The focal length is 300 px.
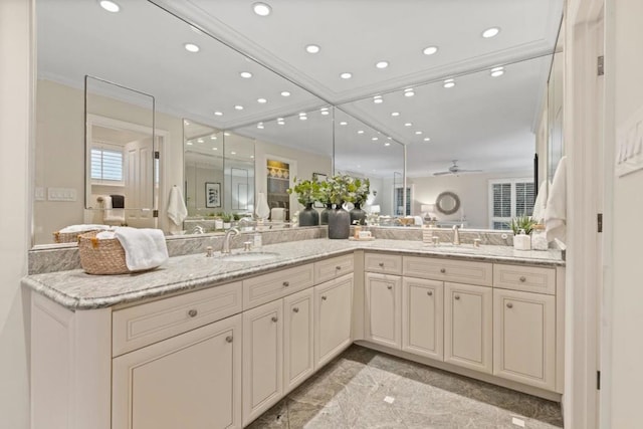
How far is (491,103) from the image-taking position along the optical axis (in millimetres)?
2904

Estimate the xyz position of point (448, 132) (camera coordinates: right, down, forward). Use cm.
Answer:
(137, -89, 323)

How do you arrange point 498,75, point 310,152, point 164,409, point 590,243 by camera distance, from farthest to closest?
1. point 310,152
2. point 498,75
3. point 590,243
4. point 164,409

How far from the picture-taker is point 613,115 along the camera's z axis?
761 millimetres

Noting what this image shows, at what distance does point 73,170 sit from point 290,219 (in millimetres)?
1827

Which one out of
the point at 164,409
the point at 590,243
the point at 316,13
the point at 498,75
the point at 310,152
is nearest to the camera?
the point at 164,409

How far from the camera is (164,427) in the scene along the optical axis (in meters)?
1.21

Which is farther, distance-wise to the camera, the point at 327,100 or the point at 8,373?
the point at 327,100

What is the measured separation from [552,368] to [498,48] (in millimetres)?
2347

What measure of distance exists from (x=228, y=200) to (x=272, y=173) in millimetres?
630

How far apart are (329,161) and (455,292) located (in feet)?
6.45

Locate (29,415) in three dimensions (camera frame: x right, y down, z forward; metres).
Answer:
(-1.33, 0.92, 1.37)

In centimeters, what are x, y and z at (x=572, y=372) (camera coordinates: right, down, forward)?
(122, 76, 146)

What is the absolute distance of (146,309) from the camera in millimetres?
1149

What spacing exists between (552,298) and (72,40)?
3.10m

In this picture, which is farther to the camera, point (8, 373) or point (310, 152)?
point (310, 152)

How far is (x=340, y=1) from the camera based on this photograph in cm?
189

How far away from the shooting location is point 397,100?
10.4ft

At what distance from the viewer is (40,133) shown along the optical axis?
57.5 inches

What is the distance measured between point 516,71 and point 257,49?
7.17 ft

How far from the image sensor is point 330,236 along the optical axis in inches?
124

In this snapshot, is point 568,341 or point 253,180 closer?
point 568,341

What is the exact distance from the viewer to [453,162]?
3115 millimetres
